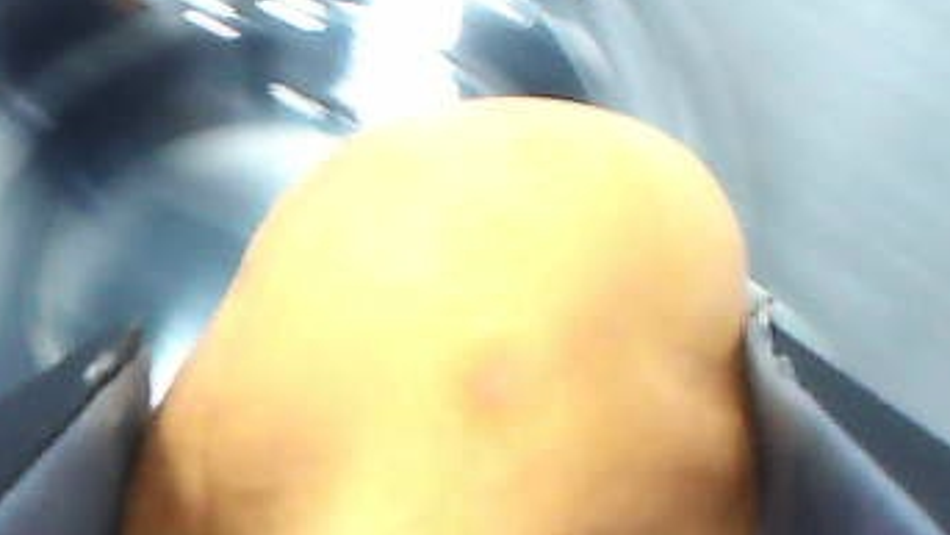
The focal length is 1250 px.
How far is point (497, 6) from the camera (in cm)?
35.3
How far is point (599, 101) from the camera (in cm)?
33.1
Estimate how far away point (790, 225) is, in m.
0.442
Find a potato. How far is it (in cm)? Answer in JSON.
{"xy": [452, 436], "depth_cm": 9.6}
